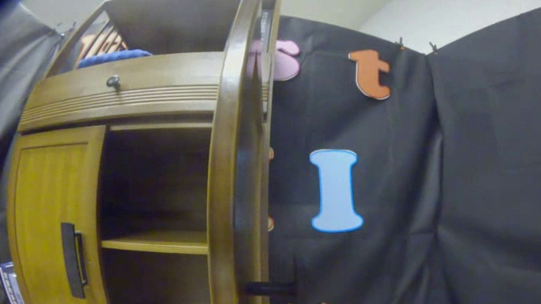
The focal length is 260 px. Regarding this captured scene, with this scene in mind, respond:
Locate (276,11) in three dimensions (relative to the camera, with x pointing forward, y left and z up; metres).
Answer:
(0.531, 0.003, 0.395)

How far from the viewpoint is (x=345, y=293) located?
2.122 ft

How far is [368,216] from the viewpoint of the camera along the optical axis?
2.420ft

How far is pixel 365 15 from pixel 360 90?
168.3 centimetres

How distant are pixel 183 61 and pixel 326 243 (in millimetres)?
655

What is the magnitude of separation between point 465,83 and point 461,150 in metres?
0.33

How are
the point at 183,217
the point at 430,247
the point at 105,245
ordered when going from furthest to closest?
1. the point at 430,247
2. the point at 183,217
3. the point at 105,245

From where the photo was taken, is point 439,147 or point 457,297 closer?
point 457,297

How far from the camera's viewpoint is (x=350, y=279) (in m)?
0.66

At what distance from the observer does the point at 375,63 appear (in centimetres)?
96.4

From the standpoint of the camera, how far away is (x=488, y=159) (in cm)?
63.0

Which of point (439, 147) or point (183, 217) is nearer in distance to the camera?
point (183, 217)

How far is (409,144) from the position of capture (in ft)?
2.76

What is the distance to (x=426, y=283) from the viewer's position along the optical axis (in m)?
0.69

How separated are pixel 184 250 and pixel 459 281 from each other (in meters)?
0.90

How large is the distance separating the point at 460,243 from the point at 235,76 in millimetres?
941

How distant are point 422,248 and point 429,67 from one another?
3.127 feet

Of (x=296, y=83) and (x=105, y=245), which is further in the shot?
(x=296, y=83)

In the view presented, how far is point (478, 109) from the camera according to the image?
2.316ft

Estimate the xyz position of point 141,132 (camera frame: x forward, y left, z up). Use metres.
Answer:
(0.374, 0.210, 0.045)

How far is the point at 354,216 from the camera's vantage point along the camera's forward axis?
2.391 ft

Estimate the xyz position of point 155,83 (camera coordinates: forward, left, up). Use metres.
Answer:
(0.370, 0.187, 0.133)

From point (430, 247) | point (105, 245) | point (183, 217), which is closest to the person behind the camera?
point (105, 245)
